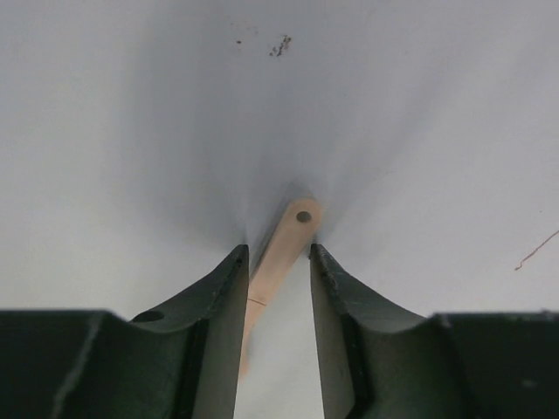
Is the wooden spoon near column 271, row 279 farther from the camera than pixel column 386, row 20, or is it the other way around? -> The wooden spoon near column 271, row 279.
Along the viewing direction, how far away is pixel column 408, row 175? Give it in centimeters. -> Approx. 13.2 cm.
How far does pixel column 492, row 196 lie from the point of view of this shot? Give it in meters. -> Approx. 0.136 m.
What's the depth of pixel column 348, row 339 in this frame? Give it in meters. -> Approx. 0.064 m.
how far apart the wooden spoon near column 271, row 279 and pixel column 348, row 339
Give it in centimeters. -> Approx. 9.1 cm.
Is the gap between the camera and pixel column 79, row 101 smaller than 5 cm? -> No.
